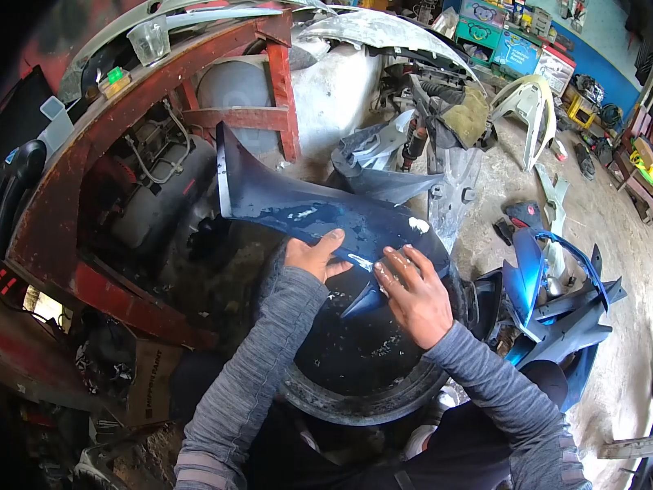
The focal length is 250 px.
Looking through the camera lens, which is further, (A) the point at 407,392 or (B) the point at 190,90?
(B) the point at 190,90

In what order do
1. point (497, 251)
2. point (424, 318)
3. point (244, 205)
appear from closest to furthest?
1. point (424, 318)
2. point (244, 205)
3. point (497, 251)

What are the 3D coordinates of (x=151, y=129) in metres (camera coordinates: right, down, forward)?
(-0.537, -0.348, 0.563)

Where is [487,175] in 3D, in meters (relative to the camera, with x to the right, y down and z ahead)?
(0.761, -0.341, 0.987)

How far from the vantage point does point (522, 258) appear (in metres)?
0.60

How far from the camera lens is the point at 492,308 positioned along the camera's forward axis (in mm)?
681

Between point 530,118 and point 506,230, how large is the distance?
64.1 centimetres

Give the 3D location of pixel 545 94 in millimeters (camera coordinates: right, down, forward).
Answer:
(1030, -761, 692)

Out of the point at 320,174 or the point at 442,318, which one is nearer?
the point at 442,318

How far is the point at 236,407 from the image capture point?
0.23 meters

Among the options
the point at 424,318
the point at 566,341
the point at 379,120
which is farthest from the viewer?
the point at 379,120

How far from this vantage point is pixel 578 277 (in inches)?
27.77

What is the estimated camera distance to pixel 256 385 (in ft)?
0.83

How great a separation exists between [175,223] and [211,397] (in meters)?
0.69

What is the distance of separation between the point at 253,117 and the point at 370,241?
28.34 inches

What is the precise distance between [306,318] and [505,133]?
5.305 feet

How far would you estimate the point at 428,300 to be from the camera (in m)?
0.29

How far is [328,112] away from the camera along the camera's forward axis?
80.1 cm

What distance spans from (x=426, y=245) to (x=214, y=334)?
24.11 inches

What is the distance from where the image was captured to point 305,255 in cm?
32.0

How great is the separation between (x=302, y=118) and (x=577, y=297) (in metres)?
1.31

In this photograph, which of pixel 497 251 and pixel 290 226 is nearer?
pixel 290 226

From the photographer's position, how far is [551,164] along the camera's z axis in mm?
1025
